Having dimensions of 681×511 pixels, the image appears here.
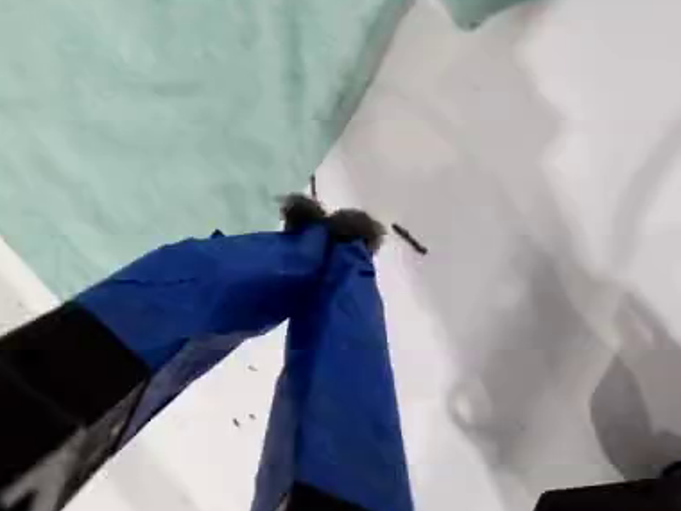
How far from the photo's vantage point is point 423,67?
0.288 metres

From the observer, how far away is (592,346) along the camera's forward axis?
0.923 ft

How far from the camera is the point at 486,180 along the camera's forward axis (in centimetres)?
28.6

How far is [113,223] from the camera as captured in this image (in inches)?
13.98

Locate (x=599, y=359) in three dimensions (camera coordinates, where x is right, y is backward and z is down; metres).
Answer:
(0.082, -0.281, 0.033)

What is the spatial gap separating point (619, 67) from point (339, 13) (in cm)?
9.2

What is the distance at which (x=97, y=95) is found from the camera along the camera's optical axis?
345mm

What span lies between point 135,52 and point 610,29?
17.2cm

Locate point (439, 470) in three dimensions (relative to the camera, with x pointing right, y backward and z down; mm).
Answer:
(36, -313, 77)

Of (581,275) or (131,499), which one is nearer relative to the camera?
(581,275)

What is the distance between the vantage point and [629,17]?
0.258 m

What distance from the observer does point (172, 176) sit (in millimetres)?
338

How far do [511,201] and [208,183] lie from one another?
4.54 inches

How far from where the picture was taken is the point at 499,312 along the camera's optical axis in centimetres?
29.2

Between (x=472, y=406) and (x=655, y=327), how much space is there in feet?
0.217

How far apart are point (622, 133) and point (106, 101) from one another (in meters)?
0.193

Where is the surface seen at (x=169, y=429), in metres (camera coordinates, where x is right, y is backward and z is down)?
(-0.072, -0.362, 0.073)

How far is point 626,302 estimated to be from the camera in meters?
0.274

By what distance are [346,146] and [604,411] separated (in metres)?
0.122

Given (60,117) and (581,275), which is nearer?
(581,275)
